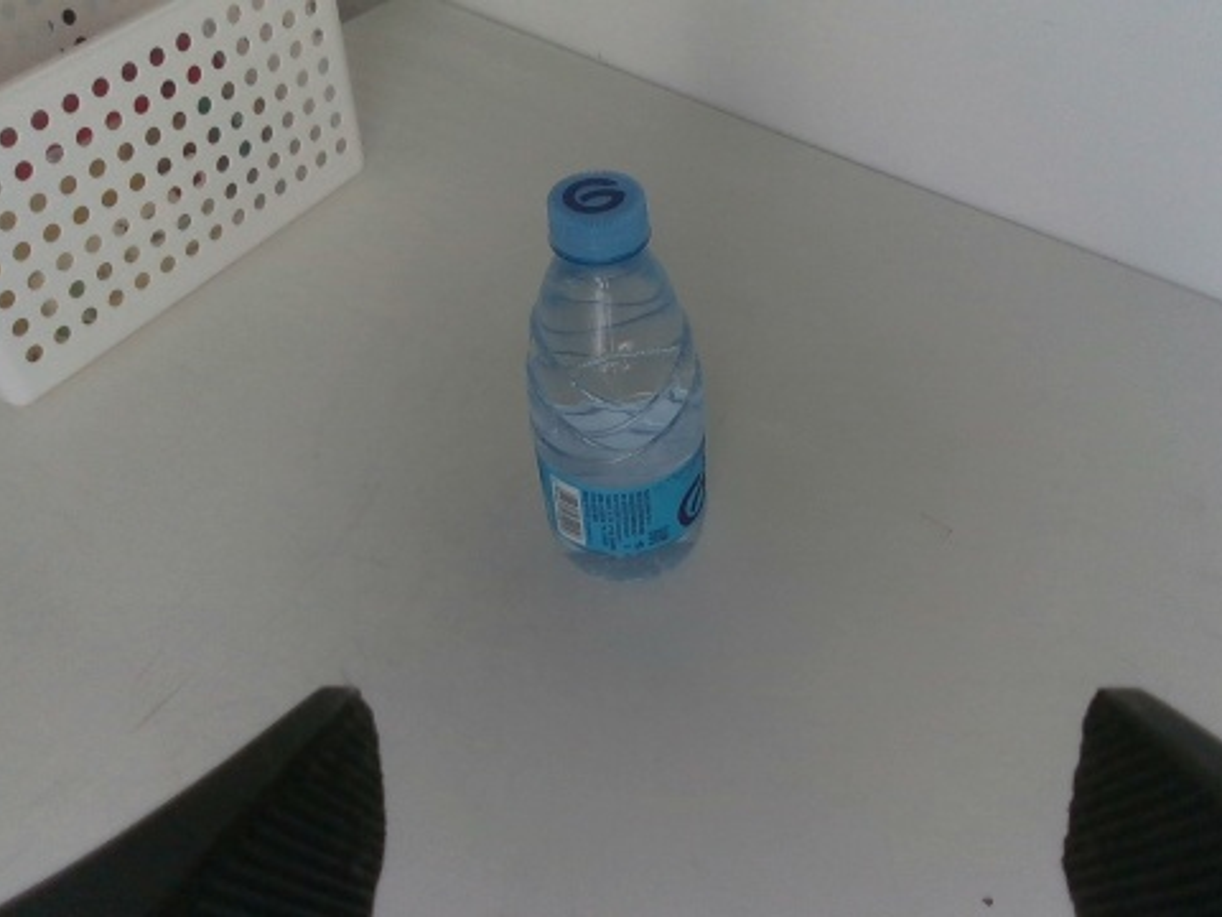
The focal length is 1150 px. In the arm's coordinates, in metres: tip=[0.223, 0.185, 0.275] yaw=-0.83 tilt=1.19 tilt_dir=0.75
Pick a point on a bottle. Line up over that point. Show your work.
Bottle: pixel (614, 383)
Where the gripper would land: below the picture
Error right in the picture: about -0.029 m
Error up in the picture: about 0.231 m
Picture right, in the arm's axes = (cos(yaw), sin(yaw)) = (cos(-0.83), sin(-0.83)) = (0.675, -0.738)
Picture up, in the arm's axes = (-sin(yaw), cos(yaw)) = (0.738, 0.675)
Move = error right * picture right + error up * picture up = -0.029 * (0.675, -0.738) + 0.231 * (0.738, 0.675) = (0.151, 0.177) m
New position = tip + move = (0.223, 0.185) + (0.151, 0.177) = (0.374, 0.362) m
Distance to move = sqrt(0.151^2 + 0.177^2) = 0.233 m
Already lined up (within 0.02 m)? 0.233 >= 0.02, so no
